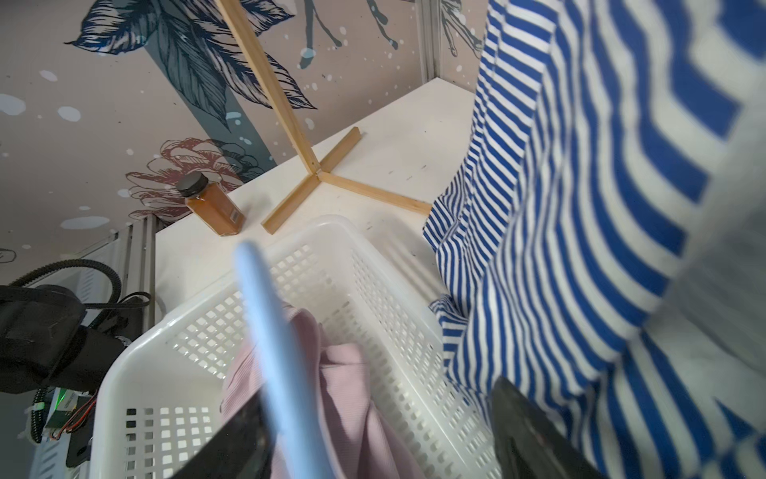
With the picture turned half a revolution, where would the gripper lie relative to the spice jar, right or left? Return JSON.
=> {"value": "left"}
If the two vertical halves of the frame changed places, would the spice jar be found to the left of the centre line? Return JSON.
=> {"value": "no"}
